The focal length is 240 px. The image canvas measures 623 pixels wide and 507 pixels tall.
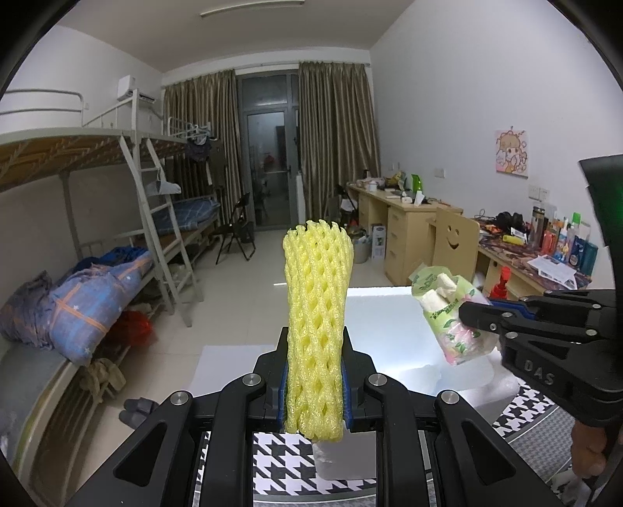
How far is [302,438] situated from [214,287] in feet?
6.918

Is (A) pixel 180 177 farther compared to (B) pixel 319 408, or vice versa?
(A) pixel 180 177

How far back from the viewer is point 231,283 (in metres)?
2.207

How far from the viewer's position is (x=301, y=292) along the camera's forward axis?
106mm

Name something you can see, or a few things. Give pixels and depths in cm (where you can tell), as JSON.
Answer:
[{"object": "foam box", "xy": [389, 312], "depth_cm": 27.3}, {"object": "tissue pack", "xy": [448, 308], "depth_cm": 16.8}, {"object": "yellow foam net sleeve", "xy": [316, 320]}]

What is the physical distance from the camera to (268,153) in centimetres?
331.5

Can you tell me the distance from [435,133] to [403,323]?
7.425 ft

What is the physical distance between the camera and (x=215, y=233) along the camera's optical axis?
2927 millimetres

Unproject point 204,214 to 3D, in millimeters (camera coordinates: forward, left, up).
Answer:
(2805, 1394, 738)

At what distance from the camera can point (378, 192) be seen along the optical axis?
2.343 metres

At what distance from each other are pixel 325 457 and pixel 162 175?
195.2 centimetres

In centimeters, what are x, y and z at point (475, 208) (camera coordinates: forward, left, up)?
(148.3, -123.6, 48.0)

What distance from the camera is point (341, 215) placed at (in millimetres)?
3035

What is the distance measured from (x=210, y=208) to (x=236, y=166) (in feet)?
2.452

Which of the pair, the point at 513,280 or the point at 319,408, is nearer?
the point at 319,408

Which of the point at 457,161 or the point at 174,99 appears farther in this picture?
the point at 174,99

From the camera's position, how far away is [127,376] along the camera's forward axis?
3.550 feet

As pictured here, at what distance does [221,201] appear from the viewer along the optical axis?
3304 millimetres
